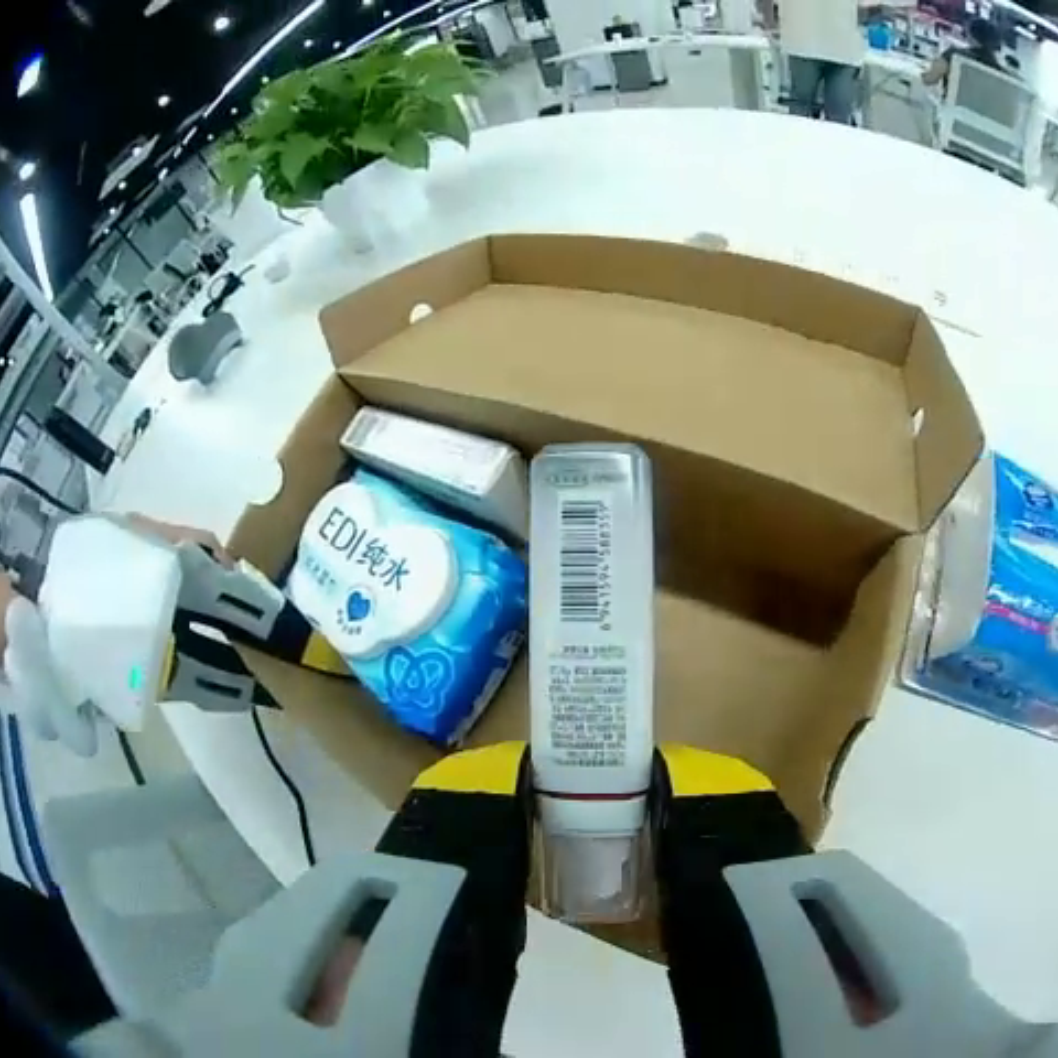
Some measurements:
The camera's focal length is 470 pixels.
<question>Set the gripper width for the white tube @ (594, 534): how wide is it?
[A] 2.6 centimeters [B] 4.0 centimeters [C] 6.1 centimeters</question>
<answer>[A] 2.6 centimeters</answer>
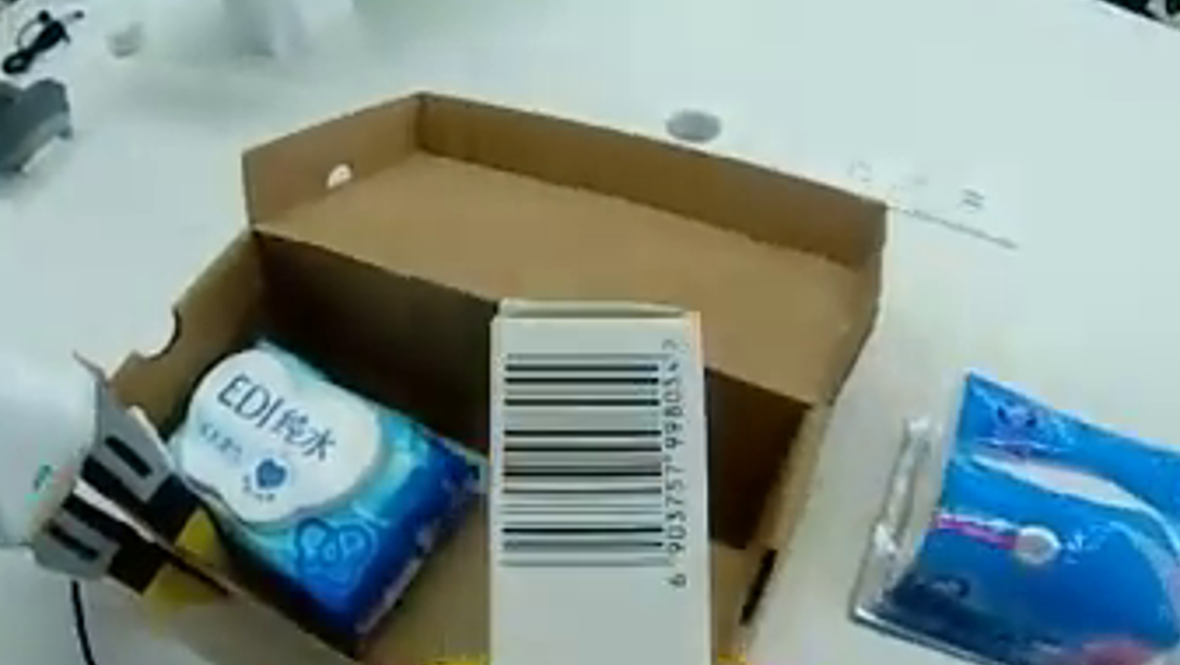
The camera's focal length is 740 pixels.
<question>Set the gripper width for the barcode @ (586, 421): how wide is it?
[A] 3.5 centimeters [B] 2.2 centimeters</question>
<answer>[B] 2.2 centimeters</answer>
